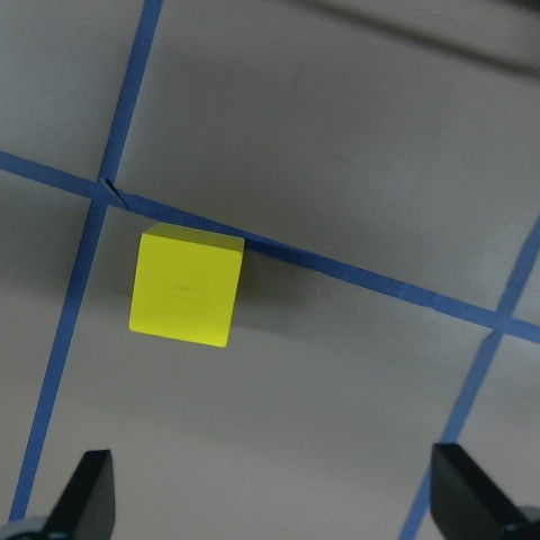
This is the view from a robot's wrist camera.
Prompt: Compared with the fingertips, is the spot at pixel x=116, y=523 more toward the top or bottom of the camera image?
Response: bottom

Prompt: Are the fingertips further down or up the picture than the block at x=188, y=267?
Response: down

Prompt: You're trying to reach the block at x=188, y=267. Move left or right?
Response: left

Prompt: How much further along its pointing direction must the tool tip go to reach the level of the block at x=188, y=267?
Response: about 8.3 cm

